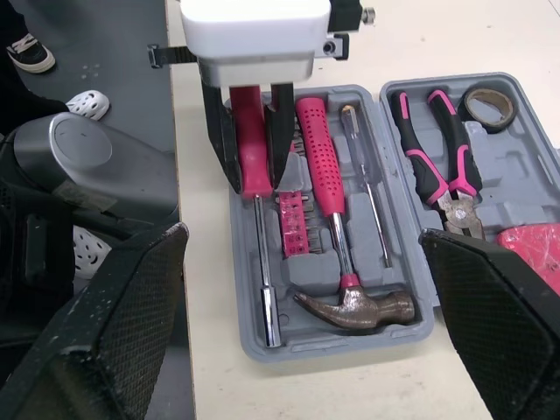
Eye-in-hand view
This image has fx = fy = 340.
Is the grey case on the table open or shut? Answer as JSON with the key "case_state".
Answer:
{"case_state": "open"}
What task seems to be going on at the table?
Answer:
A robotic gripper is picking up or putting away a pink-handled tool in a tool case.
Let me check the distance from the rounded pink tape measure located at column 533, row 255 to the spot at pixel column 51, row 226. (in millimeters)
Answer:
Looks like 384 millimeters.
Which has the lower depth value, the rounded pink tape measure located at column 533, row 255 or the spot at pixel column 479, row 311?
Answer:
Going with the spot at pixel column 479, row 311.
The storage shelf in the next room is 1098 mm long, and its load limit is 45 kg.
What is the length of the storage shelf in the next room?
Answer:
1098 mm
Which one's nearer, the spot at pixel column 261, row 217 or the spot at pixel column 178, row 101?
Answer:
The spot at pixel column 261, row 217 sits closer.
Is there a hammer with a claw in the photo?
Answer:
Yes, there is.
